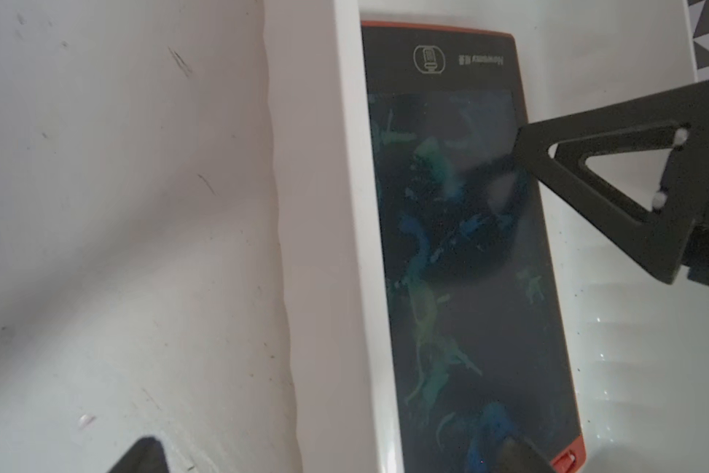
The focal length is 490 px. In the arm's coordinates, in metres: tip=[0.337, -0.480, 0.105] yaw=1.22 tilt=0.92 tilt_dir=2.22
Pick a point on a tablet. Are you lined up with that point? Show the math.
Tablet: at (484, 387)
Going straight down, the gripper lands at: (172, 419)
Offset right in the picture ~ 0.131 m
Offset up in the picture ~ 0.002 m
Picture right, in the arm's axes = (cos(yaw), sin(yaw)) = (cos(1.22), sin(1.22)) = (0.344, 0.939)
Picture up, in the arm's axes = (-sin(yaw), cos(yaw)) = (-0.939, 0.344)
Move = offset right * picture right + offset up * picture up = 0.131 * (0.344, 0.939) + 0.002 * (-0.939, 0.344) = (0.043, 0.124) m
Goal = tip + move = (0.337, -0.480) + (0.043, 0.124) = (0.380, -0.356) m
Distance to move = sqrt(0.043**2 + 0.124**2) = 0.131 m
Lined up (within 0.02 m)? 0.131 >= 0.02, so no
